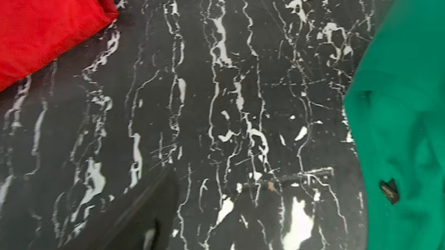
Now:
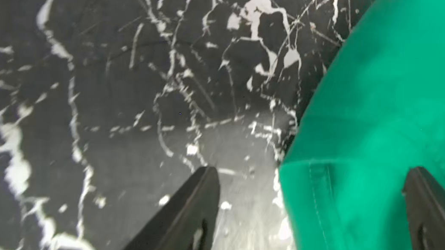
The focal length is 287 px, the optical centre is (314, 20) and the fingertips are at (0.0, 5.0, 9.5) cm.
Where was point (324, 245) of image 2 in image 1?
[368, 140]
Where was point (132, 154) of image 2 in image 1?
[280, 95]
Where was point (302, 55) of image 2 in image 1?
[353, 48]
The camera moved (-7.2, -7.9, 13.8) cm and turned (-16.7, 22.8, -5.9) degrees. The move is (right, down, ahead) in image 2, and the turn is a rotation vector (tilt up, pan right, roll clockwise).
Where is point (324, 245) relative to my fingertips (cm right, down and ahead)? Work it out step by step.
Same point in image 1: (368, 140)
Lens distortion: small
Corrected for the turn = (368, 140) rotated by (16.7, -22.8, 5.9) degrees = (244, 49)
Disparity in y = 49 − 245 = -196 px
Pixels from centre = 49 − 20 = 29 px
Depth = (focal length × move down − pixels from centre × move ahead) ÷ disparity = (287 × (-7.9) − 29 × 13.8) ÷ (-196) = (-2267.3 − 400.2) ÷ (-196) = -2667.5 ÷ (-196) = 13.6 cm
Right of the camera ≈ 0.5 cm
Down from the camera ≈ 10.0 cm
From the fingertips = (right, down, depth) − fingertips = (0.5, 10.0, 13.6) − (0.0, 5.0, 9.5) = (0.5, 5.0, 4.1) cm
If I closed now, would that point be between the fingertips? no
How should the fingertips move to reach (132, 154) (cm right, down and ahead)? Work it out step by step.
Same point in image 1: (280, 95)
Lens distortion: small
Corrected for the turn = (280, 95) rotated by (16.7, -22.8, 5.9) degrees = (150, 2)
Disparity in y = 2 − 154 = -152 px
Pixels from centre = 2 − 20 = -18 px
Depth = (focal length × move down − pixels from centre × move ahead) ÷ disparity = (287 × (-7.9) − (-18) × 13.8) ÷ (-152) = (-2267.3 − (-248.4)) ÷ (-152) = -2018.9 ÷ (-152) = 13.3 cm
Right of the camera ≈ -8.4 cm
Down from the camera ≈ 5.8 cm
From the fingertips = (right, down, depth) − fingertips = (-8.4, 5.8, 13.3) − (0.0, 5.0, 9.5) = (-8.4, 0.8, 3.8) cm
If I closed now, would that point be between the fingertips? no
